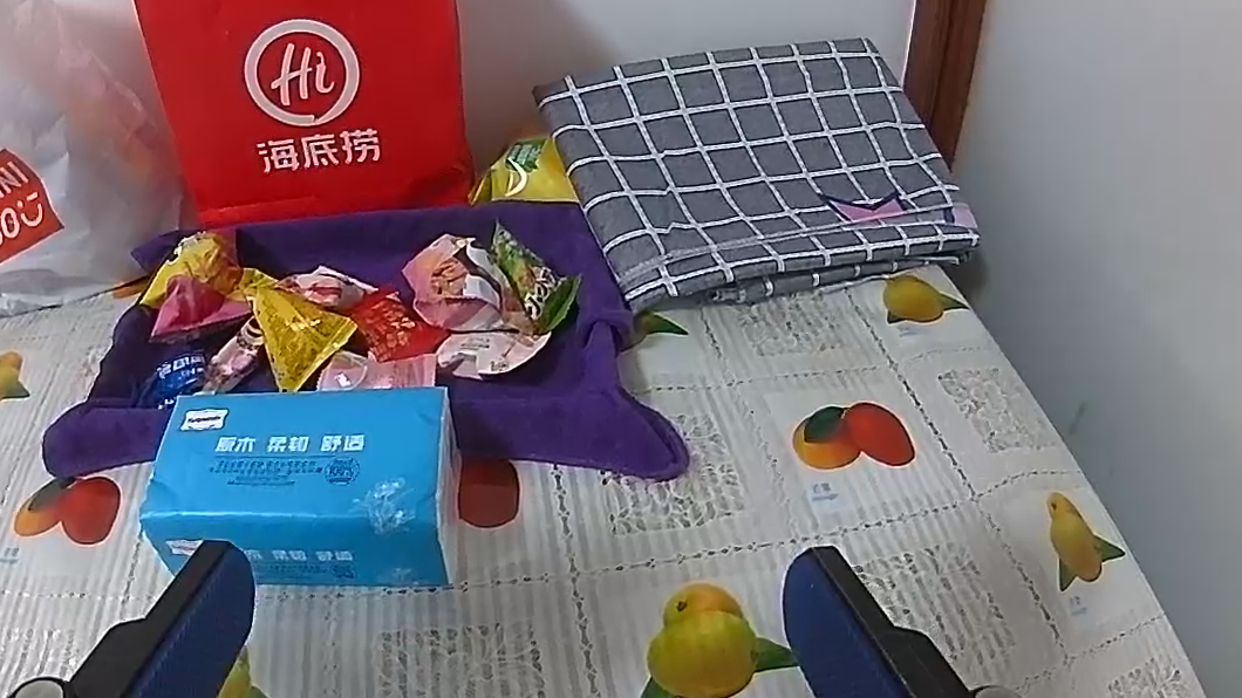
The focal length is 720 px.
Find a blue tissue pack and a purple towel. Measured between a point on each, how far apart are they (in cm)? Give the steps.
Blue tissue pack: at (307, 485), depth ≈ 32.5 cm
Purple towel: at (577, 421), depth ≈ 39.1 cm
Gap across the image ≈ 13.3 cm
Depth gap = 39.1 - 32.5 = 6.6 cm
Distance = √(gap across the image² + depth gap²) = √(13.3² + 6.6²) = 14.8 cm
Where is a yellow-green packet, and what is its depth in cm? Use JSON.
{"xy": [524, 175], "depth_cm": 55.7}
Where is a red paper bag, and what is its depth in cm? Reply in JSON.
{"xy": [301, 63], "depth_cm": 46.4}
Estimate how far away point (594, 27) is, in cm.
59.9
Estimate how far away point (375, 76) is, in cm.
47.9
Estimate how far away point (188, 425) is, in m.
0.356
